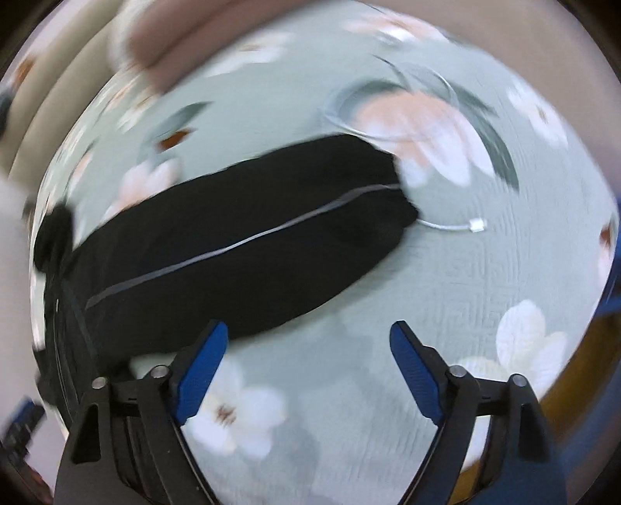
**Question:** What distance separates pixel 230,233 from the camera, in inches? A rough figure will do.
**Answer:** 9in

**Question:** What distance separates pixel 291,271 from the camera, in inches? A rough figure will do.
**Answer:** 8in

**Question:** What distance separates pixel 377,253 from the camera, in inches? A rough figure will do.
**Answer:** 8in

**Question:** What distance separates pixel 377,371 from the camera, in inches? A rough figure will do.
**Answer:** 8in

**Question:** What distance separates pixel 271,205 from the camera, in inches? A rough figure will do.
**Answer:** 9in

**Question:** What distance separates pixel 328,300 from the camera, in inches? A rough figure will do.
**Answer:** 8in

